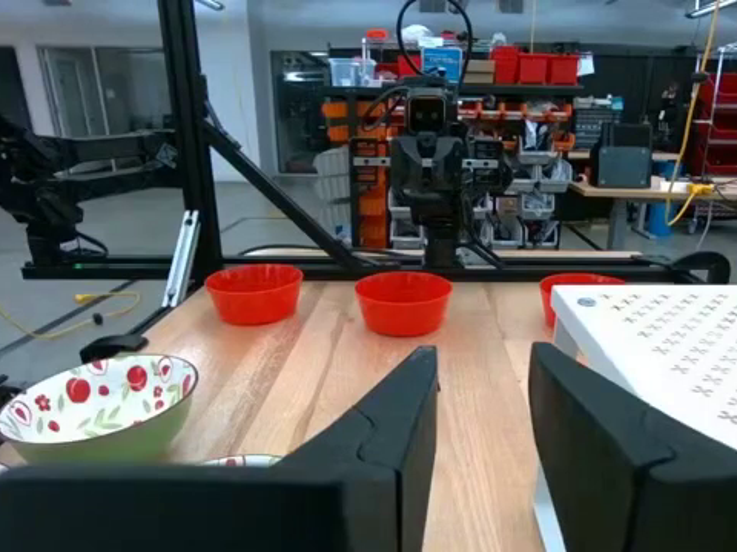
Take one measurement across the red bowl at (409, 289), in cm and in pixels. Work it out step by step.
Physical size ≈ 10.3 cm
Opposite edges: (360, 304), (446, 304)
Apparent size = 446 − 360 = 86 px
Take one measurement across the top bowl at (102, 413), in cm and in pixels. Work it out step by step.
Physical size ≈ 12.2 cm
Opposite edges: (2, 409), (187, 406)
Apparent size = √((187 − 2)² + (409 − 406)²) = 185 px
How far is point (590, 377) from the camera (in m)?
0.085
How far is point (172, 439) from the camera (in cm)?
36.5
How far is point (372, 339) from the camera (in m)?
0.589
